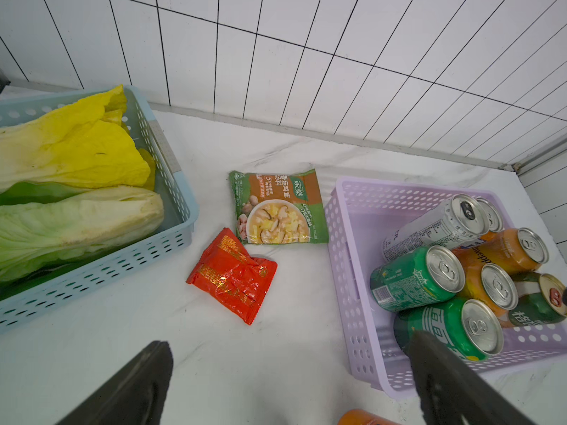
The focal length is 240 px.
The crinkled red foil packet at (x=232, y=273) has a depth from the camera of 0.302 m.
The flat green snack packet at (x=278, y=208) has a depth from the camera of 0.373 m.
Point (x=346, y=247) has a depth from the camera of 0.314 m.
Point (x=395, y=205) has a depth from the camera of 0.431 m.
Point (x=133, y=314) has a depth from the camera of 0.271 m.
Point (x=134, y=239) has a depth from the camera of 0.269 m.
